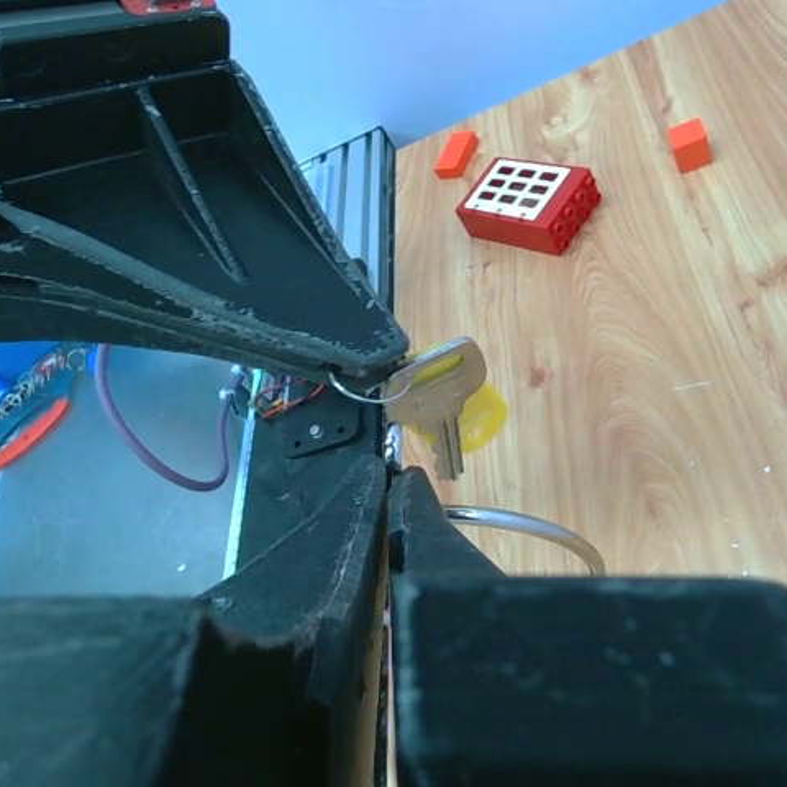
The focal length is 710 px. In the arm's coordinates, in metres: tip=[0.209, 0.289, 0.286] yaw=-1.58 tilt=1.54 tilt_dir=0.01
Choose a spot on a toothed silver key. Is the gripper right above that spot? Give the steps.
Toothed silver key: at (438, 381)
Where the gripper would land: (643, 735)
Offset right in the picture ≈ 0.013 m (measured in the arm's xy plane; from this camera angle, the point appears left of the landing spot)
Offset up in the picture ≈ 0.017 m
Picture right, in the arm's axes = (cos(yaw), sin(yaw)) = (cos(-1.58), sin(-1.58)) = (-0.009, -1.000)
Picture up, in the arm's axes = (-sin(yaw), cos(yaw)) = (1.000, -0.009)
Move = offset right × picture right + offset up × picture up = 0.013 × (-0.009, -1.000) + 0.017 × (1.000, -0.009) = (0.017, -0.013) m
Goal = tip + move = (0.209, 0.289) + (0.017, -0.013) = (0.226, 0.276) m
Length of the move = √(0.017² + (-0.013)²) = 0.021 m
Lined up (within 0.02 m)? 0.021 ≥ 0.02, so no
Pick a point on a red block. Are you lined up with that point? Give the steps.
Red block: at (525, 209)
Where the gripper would land: (643, 735)
Offset right in the picture ≈ -0.014 m
Offset up in the picture ≈ 0.369 m
Picture right, in the arm's axes = (cos(yaw), sin(yaw)) = (cos(-1.58), sin(-1.58)) = (-0.009, -1.000)
Picture up, in the arm's axes = (-sin(yaw), cos(yaw)) = (1.000, -0.009)
Move = offset right × picture right + offset up × picture up = -0.014 × (-0.009, -1.000) + 0.369 × (1.000, -0.009) = (0.369, 0.011) m
Goal = tip + move = (0.209, 0.289) + (0.369, 0.011) = (0.578, 0.300) m
Length of the move = √(0.369² + 0.011²) = 0.369 m
Lined up (within 0.02 m)? 0.369 ≥ 0.02, so no
